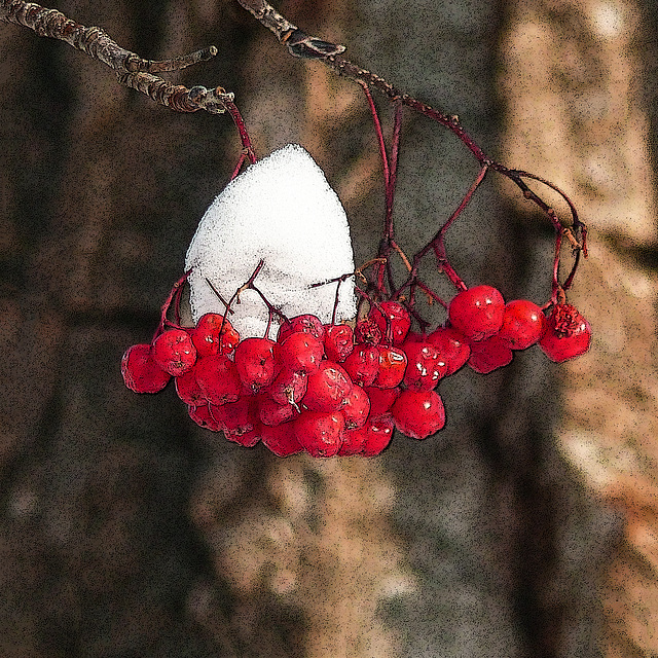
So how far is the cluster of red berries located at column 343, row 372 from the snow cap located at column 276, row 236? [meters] It's about 0.037 m.
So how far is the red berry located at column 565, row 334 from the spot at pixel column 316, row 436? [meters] It's about 0.047 m.
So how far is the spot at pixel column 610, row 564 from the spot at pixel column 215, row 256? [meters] It's about 0.126 m.
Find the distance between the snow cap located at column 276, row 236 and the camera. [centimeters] Estimated at 19.7 cm.
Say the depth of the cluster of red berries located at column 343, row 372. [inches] I'd say 6.8 in.
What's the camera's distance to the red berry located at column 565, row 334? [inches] Close to 7.3 in.
